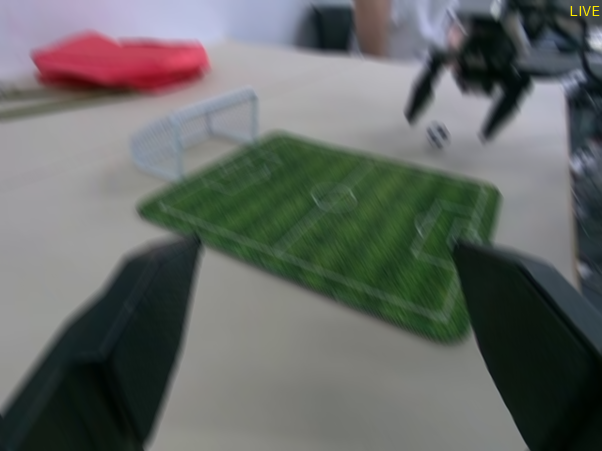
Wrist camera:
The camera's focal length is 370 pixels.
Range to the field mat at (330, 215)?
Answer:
~10.6 inches
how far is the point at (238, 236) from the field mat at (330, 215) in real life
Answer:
~2.7 inches
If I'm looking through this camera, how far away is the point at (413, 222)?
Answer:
~10.4 inches
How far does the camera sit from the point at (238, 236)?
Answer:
~9.6 inches
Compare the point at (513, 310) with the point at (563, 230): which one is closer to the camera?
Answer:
the point at (513, 310)
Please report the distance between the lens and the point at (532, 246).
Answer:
~9.7 inches
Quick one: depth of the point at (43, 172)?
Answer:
~12.4 inches
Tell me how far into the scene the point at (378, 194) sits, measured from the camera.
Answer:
~11.7 inches
